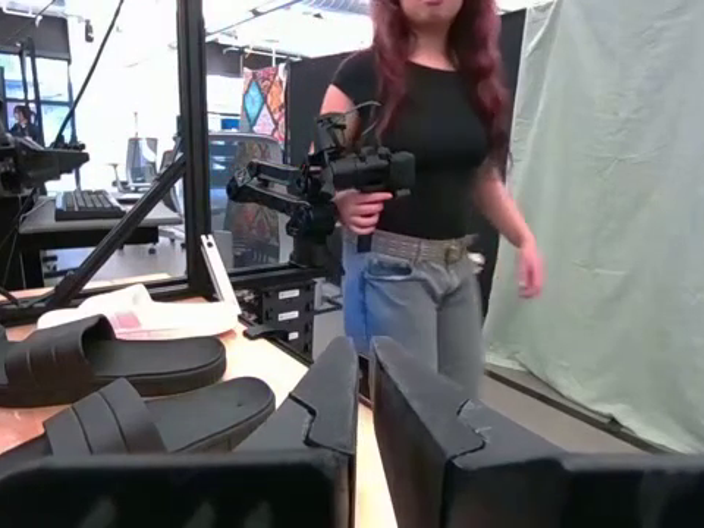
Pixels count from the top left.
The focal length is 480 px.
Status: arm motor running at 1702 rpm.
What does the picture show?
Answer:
A person with long red hair stands beside a table with slide sandals on it, holding part of a black robotic device in a bright workspace.
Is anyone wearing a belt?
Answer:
Yes, someone is.
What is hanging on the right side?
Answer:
It is a large pale green cloth, hung like a curtain.
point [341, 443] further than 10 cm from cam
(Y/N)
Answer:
N
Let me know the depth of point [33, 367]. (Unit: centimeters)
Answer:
42.7 cm
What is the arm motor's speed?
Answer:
The arm motor is running at 1702 rpm.
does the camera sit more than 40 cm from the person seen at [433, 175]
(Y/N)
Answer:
Y
